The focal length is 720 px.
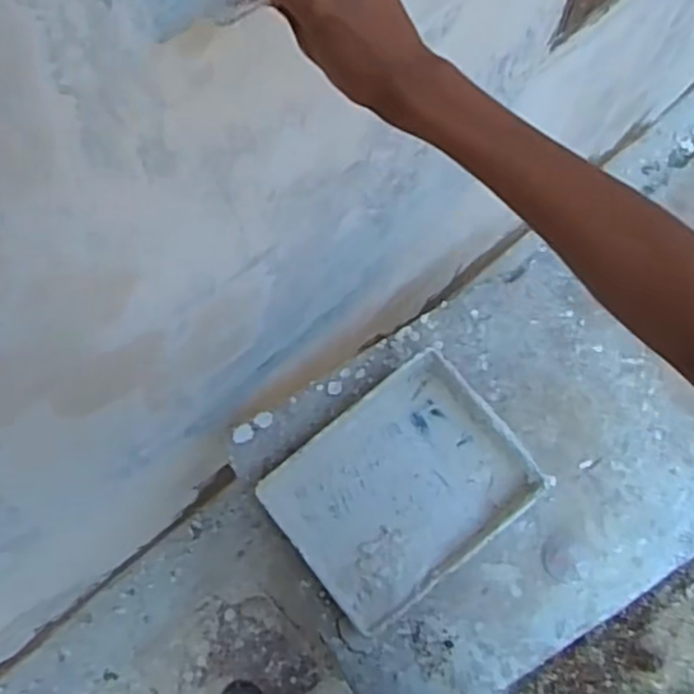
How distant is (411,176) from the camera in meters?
1.035

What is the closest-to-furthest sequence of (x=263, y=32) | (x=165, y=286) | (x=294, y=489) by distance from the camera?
(x=263, y=32) < (x=165, y=286) < (x=294, y=489)

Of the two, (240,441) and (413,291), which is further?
(413,291)

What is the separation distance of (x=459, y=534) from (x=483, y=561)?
0.061m

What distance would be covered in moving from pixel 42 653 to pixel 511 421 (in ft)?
3.852

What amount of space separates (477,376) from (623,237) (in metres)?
0.786

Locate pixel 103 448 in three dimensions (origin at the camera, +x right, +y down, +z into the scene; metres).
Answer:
(-0.342, 0.142, 1.013)

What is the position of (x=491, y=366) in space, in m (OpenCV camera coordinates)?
(0.241, 0.033, 1.203)

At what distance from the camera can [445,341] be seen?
120.2 cm

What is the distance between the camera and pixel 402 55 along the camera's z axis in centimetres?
44.8

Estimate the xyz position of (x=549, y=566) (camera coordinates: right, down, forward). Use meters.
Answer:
(0.317, 0.343, 1.126)

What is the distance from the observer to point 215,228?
76.5 cm

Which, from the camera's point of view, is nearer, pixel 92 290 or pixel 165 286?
pixel 92 290

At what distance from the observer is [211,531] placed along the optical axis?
1649mm

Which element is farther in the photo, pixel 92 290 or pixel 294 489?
pixel 294 489

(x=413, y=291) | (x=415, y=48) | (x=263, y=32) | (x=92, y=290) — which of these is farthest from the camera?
(x=413, y=291)

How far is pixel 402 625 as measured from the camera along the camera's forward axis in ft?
3.637

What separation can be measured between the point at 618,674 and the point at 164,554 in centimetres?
111.2

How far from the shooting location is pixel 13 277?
61.0 cm

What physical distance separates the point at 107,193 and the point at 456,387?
2.205 feet

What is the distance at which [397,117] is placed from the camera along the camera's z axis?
1.541ft

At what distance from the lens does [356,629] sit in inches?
42.22

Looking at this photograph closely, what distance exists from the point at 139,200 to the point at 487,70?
20.96 inches
